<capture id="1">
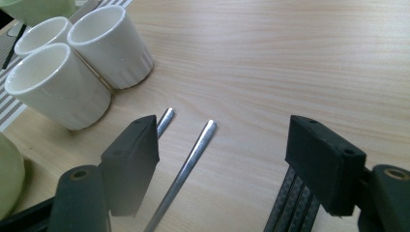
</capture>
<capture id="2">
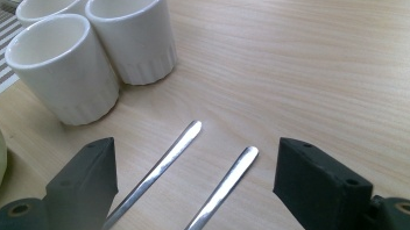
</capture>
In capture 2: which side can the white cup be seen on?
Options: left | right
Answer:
left
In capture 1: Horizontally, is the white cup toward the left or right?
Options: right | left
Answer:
left
